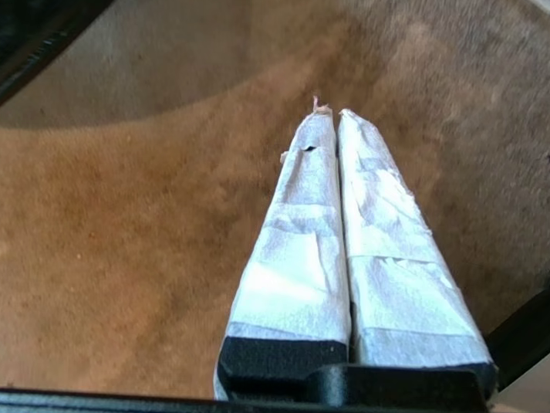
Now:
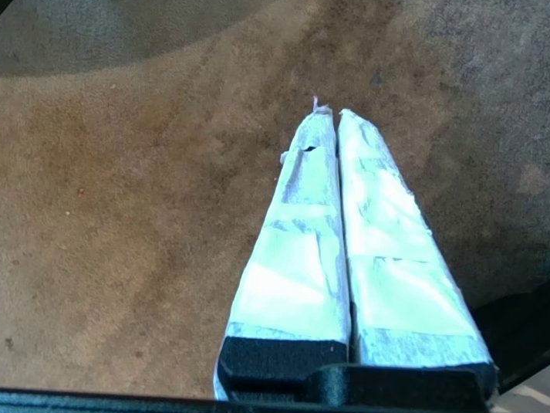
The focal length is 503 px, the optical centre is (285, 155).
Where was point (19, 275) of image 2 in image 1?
[27, 317]
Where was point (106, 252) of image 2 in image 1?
[113, 294]
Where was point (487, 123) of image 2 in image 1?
[466, 171]
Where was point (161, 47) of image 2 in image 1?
[173, 104]
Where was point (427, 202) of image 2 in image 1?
hidden
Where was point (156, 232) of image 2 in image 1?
[162, 275]
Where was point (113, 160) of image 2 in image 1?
[124, 206]
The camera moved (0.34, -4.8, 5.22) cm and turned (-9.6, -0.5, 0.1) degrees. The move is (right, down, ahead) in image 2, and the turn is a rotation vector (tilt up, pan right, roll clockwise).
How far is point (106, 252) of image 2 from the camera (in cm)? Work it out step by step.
In image 1: (113, 294)
Lens distortion: small
Corrected for the turn = (113, 294) rotated by (9.6, 0.5, -0.1) degrees = (123, 207)
Disparity in y = 207 − 252 = -45 px
Pixels from centre = 207 − 155 = 52 px
Depth = (focal length × move down − pixels from centre × move ahead) / disparity = (503 × (-4.8) − 52 × 5.22) / (-45) = (-2414.4 − 271.44) / (-45) = -2685.84 / (-45) = 59.7 cm
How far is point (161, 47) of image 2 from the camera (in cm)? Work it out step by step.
In image 1: (173, 104)
Lens distortion: small
Corrected for the turn = (173, 104) rotated by (9.6, 0.5, -0.1) degrees = (174, 17)
Disparity in y = 17 − 47 = -30 px
Pixels from centre = 17 − 155 = -138 px
Depth = (focal length × move down − pixels from centre × move ahead) / disparity = (503 × (-4.8) − (-138) × 5.22) / (-30) = (-2414.4 − (-720.36)) / (-30) = -1694.04 / (-30) = 56.5 cm
